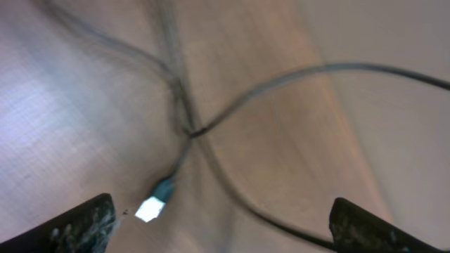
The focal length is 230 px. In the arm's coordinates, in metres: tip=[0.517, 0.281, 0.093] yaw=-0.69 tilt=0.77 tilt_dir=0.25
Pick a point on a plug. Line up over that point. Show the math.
Plug: at (152, 206)
Spot straight below the gripper: (160, 183)
Error right in the image ≈ -0.005 m
Error up in the image ≈ -0.017 m
Image right, in the arm's axes = (cos(yaw), sin(yaw)) = (cos(-0.69), sin(-0.69)) = (0.771, -0.637)
Image up, in the arm's axes = (-sin(yaw), cos(yaw)) = (0.637, 0.771)
Move = error right × image right + error up × image up = -0.005 × (0.771, -0.637) + (-0.017) × (0.637, 0.771) = (-0.015, -0.010) m
Goal = tip + move = (0.517, 0.281) + (-0.015, -0.010) = (0.502, 0.271) m
Length of the move = √((-0.015)² + (-0.010)²) = 0.018 m
Already lined up (within 0.02 m)? 0.018 < 0.02, so yes
